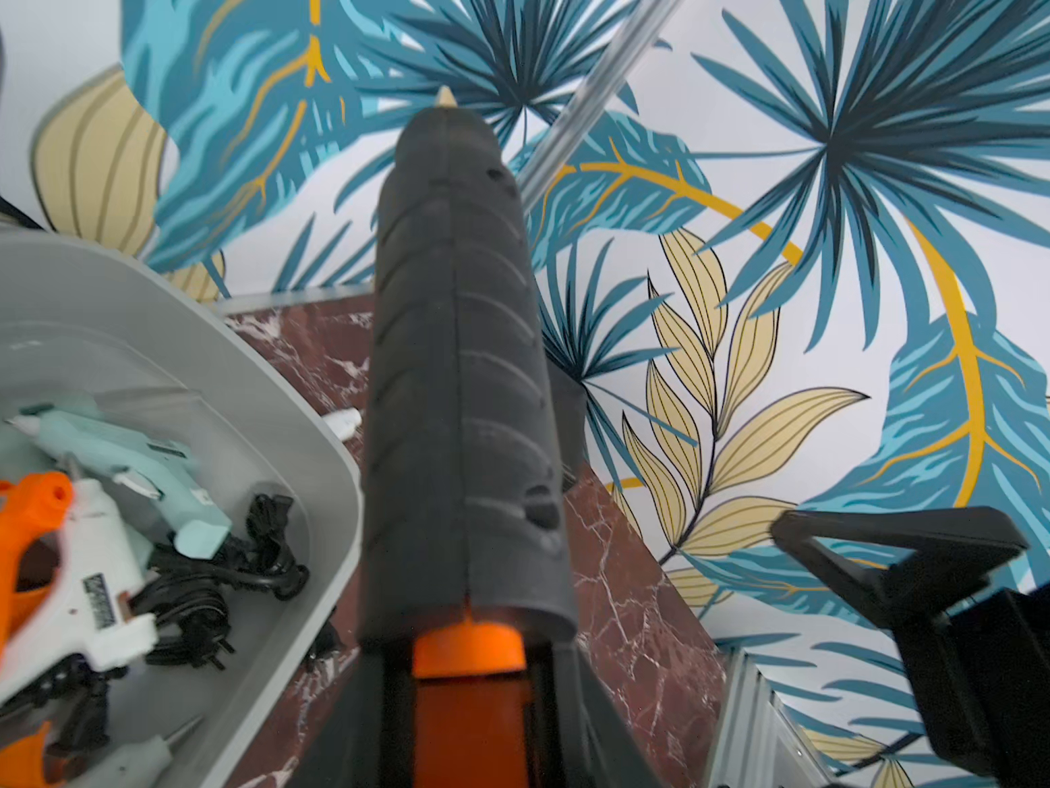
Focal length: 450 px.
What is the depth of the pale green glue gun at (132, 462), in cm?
29.1
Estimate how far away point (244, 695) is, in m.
0.281
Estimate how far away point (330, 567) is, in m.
0.340
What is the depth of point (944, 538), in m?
0.173
